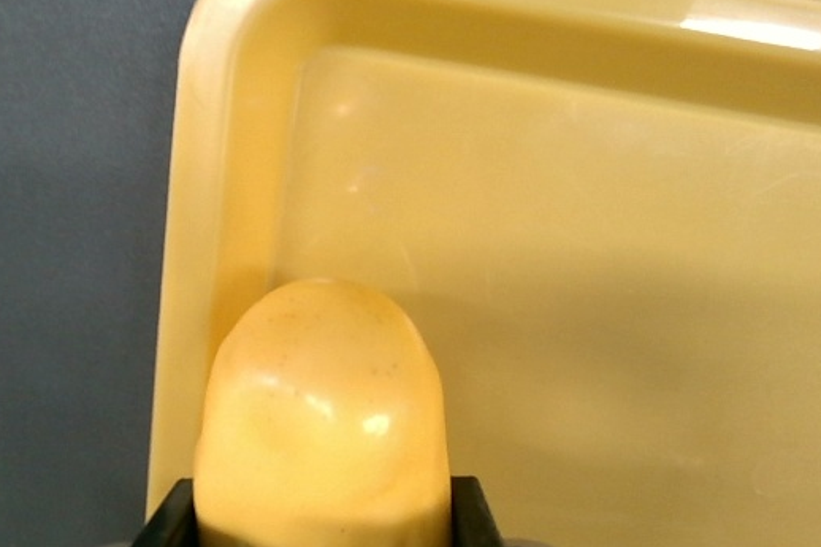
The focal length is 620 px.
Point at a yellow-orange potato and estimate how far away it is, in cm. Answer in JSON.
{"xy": [324, 438], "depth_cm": 12.8}
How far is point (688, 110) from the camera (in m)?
0.171
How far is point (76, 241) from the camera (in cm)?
18.5
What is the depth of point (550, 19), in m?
0.144
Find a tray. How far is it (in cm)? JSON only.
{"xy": [617, 311], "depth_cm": 18.6}
